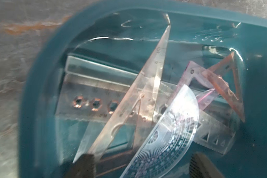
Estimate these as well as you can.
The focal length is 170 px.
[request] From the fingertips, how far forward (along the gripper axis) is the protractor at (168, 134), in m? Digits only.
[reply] 0.058
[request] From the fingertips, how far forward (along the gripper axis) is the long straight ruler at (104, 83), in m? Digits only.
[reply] 0.052
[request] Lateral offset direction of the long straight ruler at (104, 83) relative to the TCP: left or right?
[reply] left
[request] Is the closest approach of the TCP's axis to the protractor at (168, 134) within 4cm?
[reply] No.
